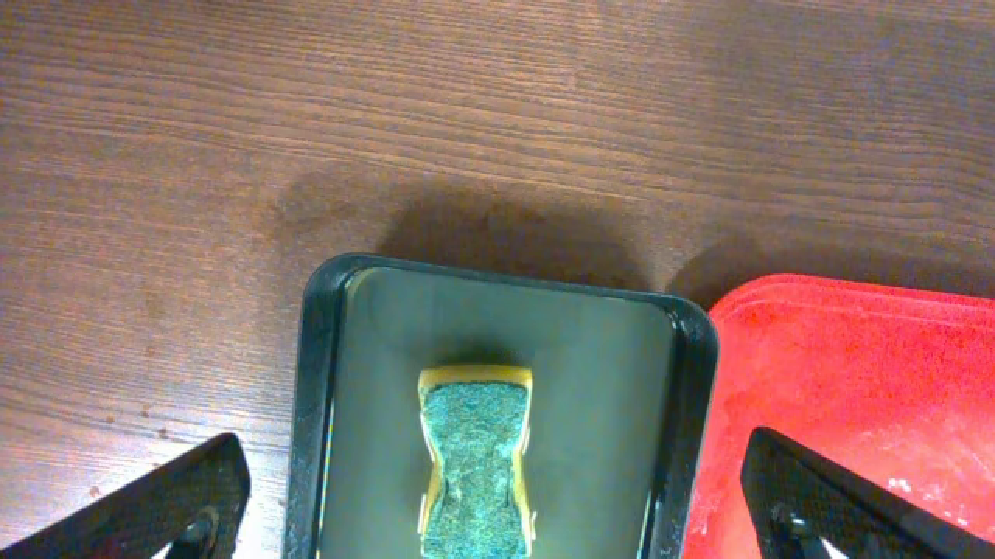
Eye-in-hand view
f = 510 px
- To slide the red tray at pixel [858, 359] away from the centre of the photo, which side of it should I push, left or right?
- Left.
- Is the red tray at pixel [858, 359] most distant from the left or right edge of the photo?
- Left.
